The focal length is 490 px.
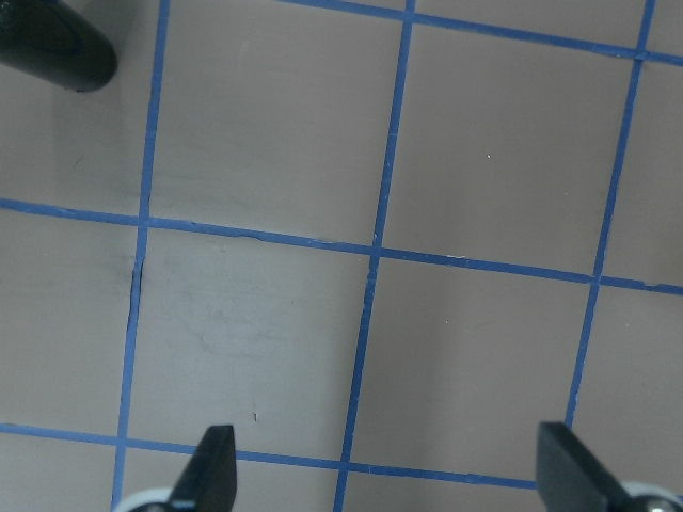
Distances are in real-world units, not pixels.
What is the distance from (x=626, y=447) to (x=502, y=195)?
32.1 cm

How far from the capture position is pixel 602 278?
0.533m

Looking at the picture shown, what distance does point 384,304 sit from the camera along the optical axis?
526mm

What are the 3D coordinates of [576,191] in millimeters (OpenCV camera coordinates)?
(244, -67, 522)

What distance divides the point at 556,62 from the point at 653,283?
0.260 metres

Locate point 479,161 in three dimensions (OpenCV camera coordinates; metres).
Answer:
(0.139, -0.098, 0.514)

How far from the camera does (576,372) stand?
0.543 m

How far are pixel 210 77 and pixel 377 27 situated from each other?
17.4 centimetres

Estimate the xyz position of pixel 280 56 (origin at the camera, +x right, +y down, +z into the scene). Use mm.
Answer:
(-66, -200, 494)

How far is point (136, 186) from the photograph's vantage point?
50.2 cm

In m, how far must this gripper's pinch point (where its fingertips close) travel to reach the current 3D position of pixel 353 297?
0.363

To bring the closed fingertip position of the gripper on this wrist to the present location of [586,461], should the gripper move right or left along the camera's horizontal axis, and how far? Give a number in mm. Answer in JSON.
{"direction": "right", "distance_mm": 47}

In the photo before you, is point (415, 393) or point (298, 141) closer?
point (298, 141)

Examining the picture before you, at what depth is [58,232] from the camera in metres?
0.503

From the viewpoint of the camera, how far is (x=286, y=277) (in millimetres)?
518

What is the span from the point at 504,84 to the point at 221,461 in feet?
1.584

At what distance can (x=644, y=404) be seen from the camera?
55.0 cm

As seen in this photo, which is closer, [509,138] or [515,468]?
[509,138]

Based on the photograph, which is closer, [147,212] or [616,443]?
[147,212]

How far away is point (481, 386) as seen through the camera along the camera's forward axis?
0.540m

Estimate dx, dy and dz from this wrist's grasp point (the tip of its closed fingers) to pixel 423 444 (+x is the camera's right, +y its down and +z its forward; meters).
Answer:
(0.073, 0.150, 0.383)

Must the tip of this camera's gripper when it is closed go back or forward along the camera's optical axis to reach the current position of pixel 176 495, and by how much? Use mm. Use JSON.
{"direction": "back", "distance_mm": 50}

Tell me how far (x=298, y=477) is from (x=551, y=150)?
0.444 m

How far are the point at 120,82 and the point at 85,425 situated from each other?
0.359m

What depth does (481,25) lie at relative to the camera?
0.500 metres
